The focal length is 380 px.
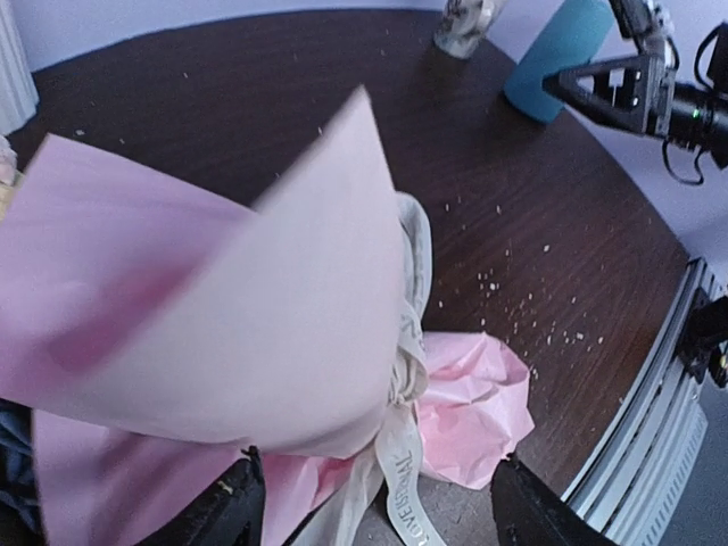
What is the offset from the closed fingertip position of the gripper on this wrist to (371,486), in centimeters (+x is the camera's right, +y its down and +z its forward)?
(-0.3, 5.2, 8.6)

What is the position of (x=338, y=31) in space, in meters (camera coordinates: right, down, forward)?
(-0.054, -0.378, 0.485)

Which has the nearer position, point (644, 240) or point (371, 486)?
point (371, 486)

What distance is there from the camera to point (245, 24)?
43.3 cm

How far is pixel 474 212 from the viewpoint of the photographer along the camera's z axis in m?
0.378

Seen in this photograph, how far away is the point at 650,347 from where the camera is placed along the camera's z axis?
1.242 ft

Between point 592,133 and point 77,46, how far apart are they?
830 millimetres

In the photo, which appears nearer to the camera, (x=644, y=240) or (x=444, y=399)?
(x=444, y=399)

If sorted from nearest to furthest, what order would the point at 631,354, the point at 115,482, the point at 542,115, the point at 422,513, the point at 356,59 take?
the point at 115,482 < the point at 422,513 < the point at 631,354 < the point at 356,59 < the point at 542,115

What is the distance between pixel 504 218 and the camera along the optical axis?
38.8cm

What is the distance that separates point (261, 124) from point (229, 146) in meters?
0.045

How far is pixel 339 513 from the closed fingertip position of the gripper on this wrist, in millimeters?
108

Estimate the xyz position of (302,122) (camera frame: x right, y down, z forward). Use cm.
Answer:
(-7.5, -16.6, 36.4)

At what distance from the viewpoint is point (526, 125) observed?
1.665ft

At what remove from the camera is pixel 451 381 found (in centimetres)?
21.7

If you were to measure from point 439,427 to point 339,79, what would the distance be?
403mm

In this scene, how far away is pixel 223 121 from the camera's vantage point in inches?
13.21

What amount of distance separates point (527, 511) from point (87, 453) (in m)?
0.224

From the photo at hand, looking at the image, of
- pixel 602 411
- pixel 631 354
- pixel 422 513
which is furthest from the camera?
pixel 631 354

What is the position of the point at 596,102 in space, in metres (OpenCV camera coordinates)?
(0.171, -0.140, 0.239)

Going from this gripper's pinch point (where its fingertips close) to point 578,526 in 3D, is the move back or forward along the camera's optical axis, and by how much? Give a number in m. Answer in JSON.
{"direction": "back", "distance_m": 0.037}

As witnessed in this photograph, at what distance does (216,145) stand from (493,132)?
34.6 centimetres

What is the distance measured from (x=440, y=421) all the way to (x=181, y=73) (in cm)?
43.6

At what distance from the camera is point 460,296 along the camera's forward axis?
1.058 feet

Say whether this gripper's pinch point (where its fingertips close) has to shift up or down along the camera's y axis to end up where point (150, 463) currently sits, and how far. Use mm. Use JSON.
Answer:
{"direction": "down", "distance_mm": 50}

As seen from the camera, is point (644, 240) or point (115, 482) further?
point (644, 240)

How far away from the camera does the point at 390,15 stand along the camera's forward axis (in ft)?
1.866
